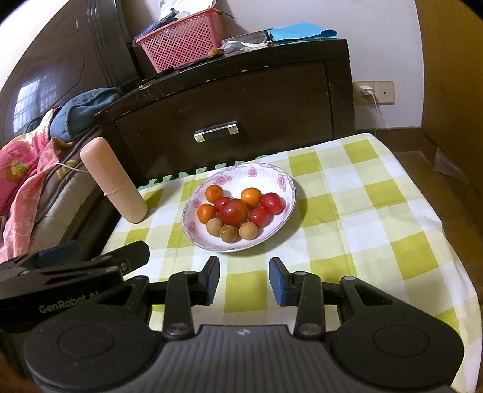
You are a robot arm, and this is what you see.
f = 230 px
Which way should a wrist camera swing, left or right, to re-center its view from the wall socket @ [385, 89] to the red tomato @ [272, 203]?
A: right
B: left
B
In a copy of this image mirrored top-to-bottom, is the red tomato @ [272, 203] to the right or left of the wall socket @ [385, 89]?
A: right
B: left
B
